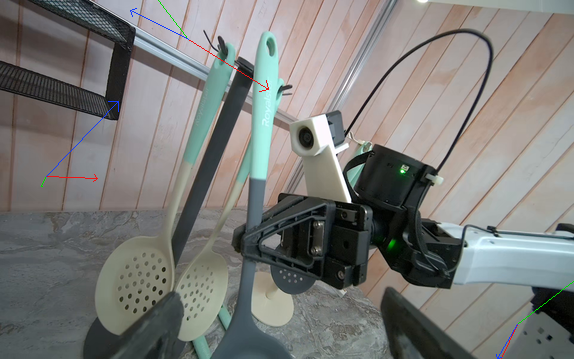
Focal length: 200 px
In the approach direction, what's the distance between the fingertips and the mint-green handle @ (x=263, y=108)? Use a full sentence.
The approach-axis offset between the TCP and the mint-green handle @ (x=263, y=108) is 0.092 m.

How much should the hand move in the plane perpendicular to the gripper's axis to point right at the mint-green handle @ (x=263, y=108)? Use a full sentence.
Depth aside, aligning with the mint-green handle @ (x=263, y=108) needs a move of 0.014 m left and 0.068 m up.

